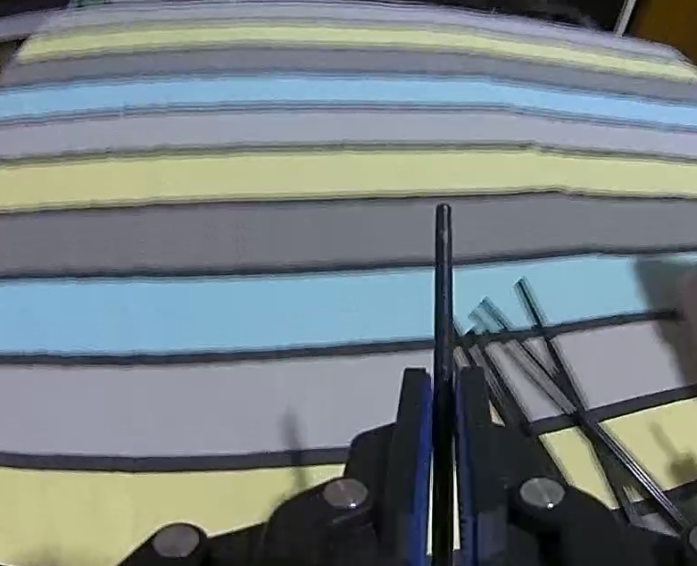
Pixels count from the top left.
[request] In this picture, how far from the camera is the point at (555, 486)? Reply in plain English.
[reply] It's roughly 7.7cm from the lens.
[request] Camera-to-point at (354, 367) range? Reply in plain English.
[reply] I'd say 25.2cm.
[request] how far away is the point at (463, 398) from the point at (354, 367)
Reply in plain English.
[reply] Just about 14.9cm.
